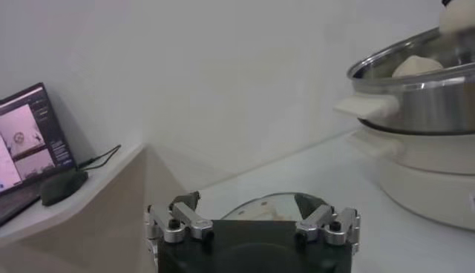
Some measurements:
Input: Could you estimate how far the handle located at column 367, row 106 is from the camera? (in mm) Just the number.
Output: 303
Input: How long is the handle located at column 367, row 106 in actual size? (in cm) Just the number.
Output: 7.9
